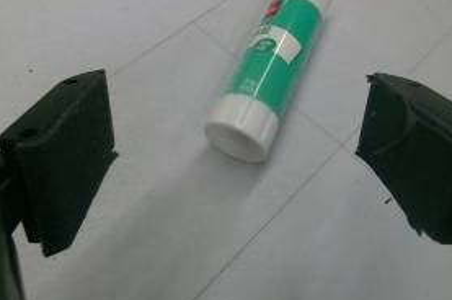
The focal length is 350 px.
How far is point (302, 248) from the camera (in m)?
0.126
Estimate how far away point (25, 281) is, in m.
0.117
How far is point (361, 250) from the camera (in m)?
0.126
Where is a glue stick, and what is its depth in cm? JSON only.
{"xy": [240, 127], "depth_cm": 12.2}
